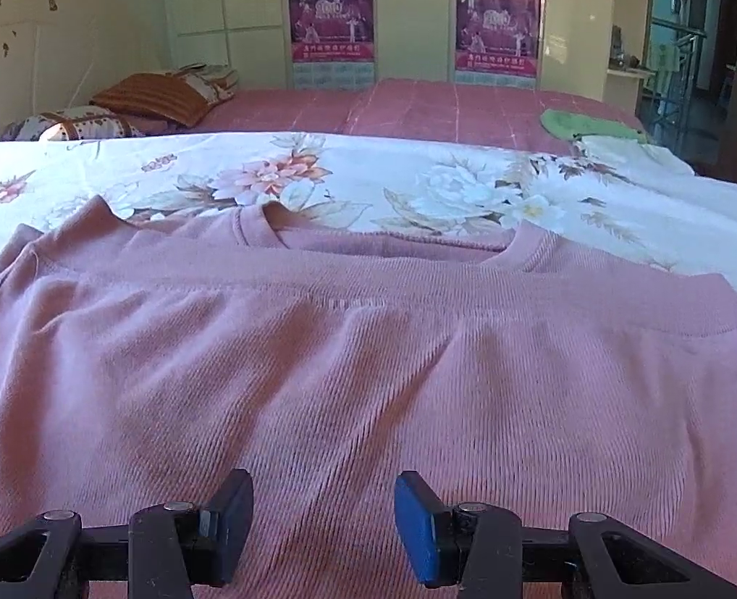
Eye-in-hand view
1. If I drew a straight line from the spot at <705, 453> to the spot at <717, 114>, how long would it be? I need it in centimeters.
About 486.5 cm.
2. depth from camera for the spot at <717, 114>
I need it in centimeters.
The spot at <717, 114> sits about 374.1 cm away.
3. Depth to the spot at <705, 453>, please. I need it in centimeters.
Maybe 19.1 cm.
